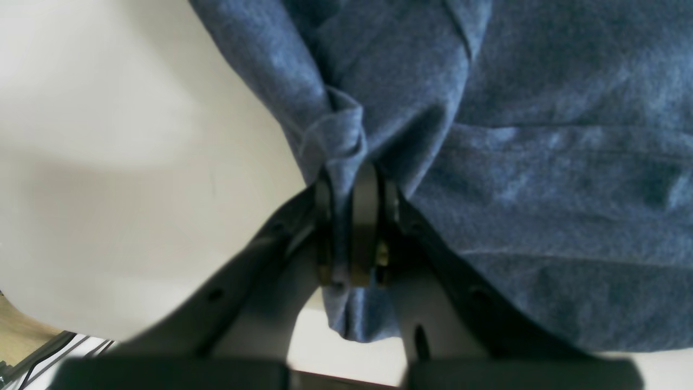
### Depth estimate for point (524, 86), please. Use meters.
0.116m

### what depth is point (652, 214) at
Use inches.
4.9in

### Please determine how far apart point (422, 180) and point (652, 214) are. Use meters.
0.099m

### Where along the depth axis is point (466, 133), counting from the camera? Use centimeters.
12.0cm

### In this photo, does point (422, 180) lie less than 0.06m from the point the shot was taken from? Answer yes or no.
No

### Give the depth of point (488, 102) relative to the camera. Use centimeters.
12.0cm

